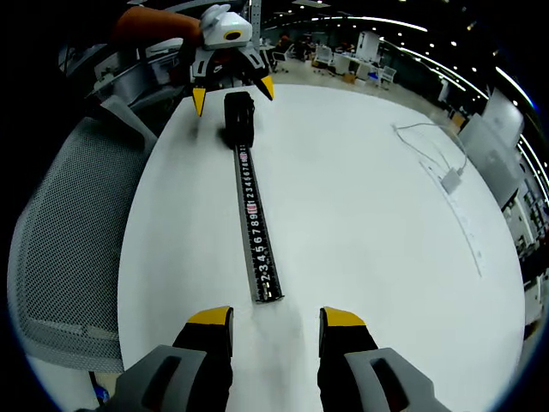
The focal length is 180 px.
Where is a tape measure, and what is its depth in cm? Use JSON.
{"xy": [260, 259], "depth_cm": 17.0}
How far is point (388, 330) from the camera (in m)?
0.141
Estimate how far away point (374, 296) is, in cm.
16.3
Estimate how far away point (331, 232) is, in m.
0.203
